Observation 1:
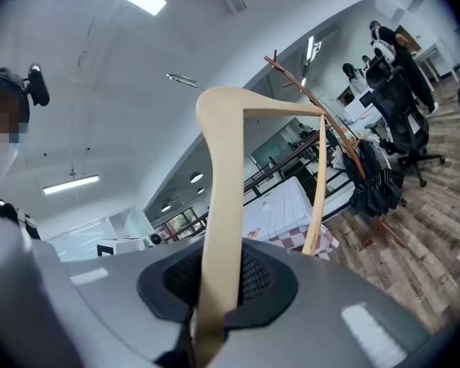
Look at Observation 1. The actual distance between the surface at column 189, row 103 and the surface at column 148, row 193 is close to 2.5 m.
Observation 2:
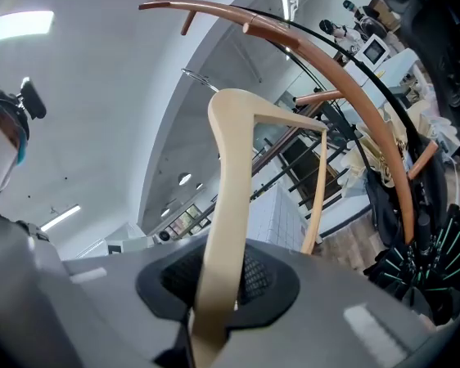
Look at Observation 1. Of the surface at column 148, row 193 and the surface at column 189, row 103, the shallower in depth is the surface at column 189, row 103.
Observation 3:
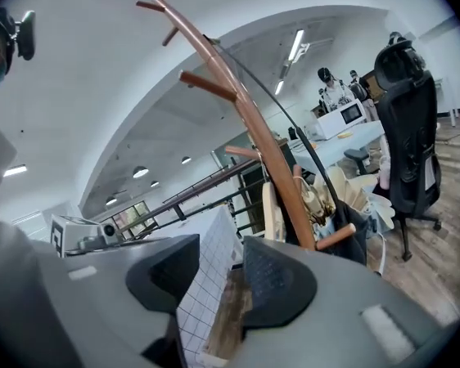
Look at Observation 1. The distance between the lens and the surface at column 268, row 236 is 0.7 m.
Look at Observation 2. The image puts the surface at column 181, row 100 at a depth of 1.2 m.
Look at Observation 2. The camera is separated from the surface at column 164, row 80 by 1.0 m.
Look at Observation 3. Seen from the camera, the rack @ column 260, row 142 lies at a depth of 0.2 m.
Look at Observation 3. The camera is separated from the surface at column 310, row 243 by 0.2 m.
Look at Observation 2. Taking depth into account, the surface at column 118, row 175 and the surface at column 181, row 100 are 2.4 m apart.
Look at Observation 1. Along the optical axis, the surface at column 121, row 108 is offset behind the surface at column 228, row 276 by 1.5 m.
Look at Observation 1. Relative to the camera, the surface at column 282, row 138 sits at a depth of 6.0 m.
